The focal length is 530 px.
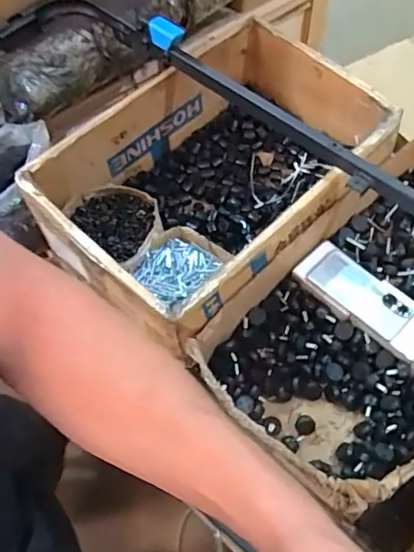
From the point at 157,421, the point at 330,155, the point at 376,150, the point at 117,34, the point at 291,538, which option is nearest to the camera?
the point at 291,538

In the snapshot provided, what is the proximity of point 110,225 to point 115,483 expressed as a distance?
767 millimetres

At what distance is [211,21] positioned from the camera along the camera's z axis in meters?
1.29

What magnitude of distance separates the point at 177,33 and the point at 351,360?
0.56m

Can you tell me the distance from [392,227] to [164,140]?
1.456 feet

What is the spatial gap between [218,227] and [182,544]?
823 millimetres

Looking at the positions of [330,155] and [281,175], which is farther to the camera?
[281,175]

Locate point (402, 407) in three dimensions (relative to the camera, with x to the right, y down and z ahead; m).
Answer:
(0.279, 0.187, 0.733)

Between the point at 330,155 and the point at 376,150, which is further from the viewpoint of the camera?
the point at 376,150

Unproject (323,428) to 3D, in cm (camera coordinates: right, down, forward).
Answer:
(17.1, 22.3, 76.2)

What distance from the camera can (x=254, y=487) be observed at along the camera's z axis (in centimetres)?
32.8

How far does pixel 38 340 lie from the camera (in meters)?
0.37

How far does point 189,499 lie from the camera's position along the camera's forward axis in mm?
364

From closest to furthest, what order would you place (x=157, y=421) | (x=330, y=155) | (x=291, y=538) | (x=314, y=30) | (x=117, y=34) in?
(x=291, y=538) → (x=157, y=421) → (x=330, y=155) → (x=117, y=34) → (x=314, y=30)

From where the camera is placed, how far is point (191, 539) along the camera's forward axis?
1288mm

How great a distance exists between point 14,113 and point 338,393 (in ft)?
2.25

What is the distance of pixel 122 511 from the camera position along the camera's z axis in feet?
4.34

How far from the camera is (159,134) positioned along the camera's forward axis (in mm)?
992

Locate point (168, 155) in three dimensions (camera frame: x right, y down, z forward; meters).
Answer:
(-0.070, -0.223, 1.019)

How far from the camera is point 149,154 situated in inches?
38.83

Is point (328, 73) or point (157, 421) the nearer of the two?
point (157, 421)

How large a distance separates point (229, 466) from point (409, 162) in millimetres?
765

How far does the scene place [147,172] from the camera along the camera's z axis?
99.0 centimetres
